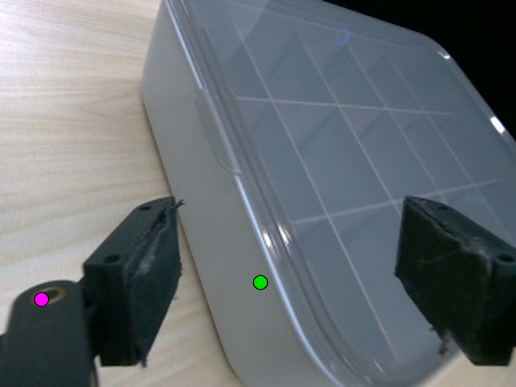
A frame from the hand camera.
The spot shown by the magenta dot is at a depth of 64 mm.
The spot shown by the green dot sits 143 mm from the camera.
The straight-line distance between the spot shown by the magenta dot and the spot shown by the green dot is 90 mm.
